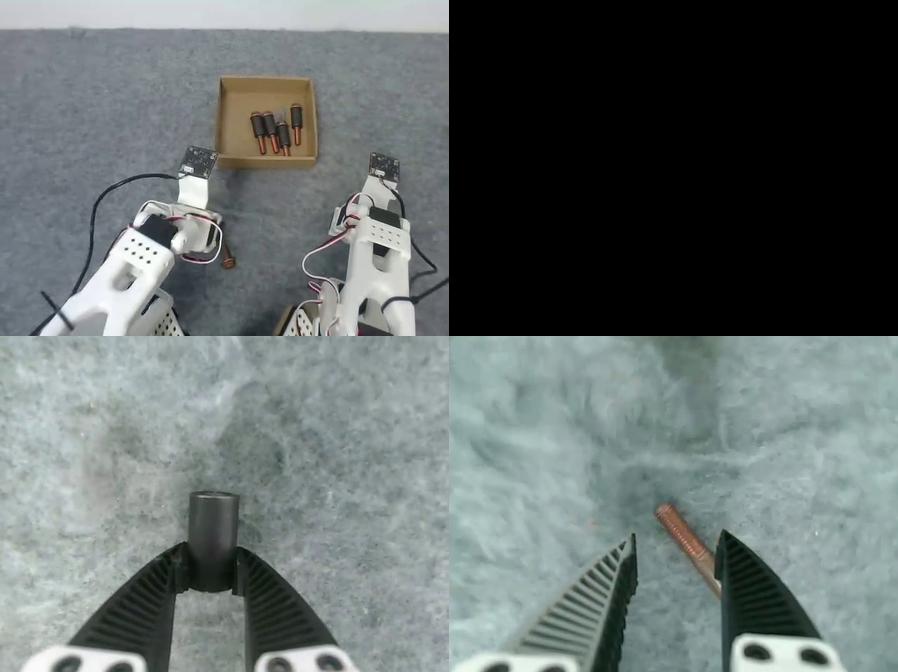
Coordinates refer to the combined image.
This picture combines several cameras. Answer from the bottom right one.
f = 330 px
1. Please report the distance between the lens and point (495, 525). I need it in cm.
14.9 centimeters
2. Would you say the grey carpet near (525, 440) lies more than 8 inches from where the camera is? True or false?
false
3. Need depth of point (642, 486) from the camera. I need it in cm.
15.4 centimeters
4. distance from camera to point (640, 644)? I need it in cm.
15.8 centimeters
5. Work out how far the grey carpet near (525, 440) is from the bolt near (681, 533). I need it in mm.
81 millimeters
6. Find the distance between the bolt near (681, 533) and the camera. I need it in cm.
15.1 centimeters
